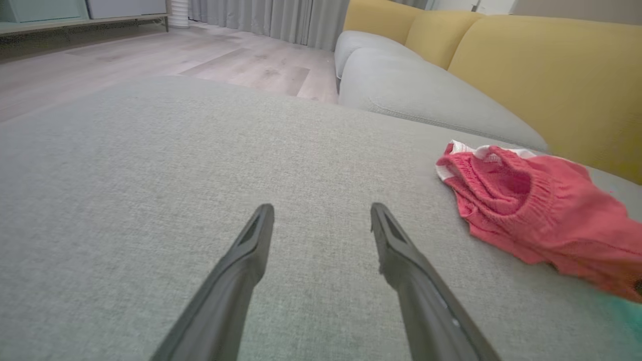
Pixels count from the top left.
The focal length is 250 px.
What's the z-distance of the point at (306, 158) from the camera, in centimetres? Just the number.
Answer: 24.6
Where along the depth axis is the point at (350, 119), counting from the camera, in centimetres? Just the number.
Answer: 35.9
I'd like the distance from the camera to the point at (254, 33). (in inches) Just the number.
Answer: 125.4
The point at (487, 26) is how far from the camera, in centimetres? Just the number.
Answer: 117.1
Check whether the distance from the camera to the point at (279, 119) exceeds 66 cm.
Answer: No.
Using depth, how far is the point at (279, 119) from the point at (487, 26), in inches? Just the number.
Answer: 56.3
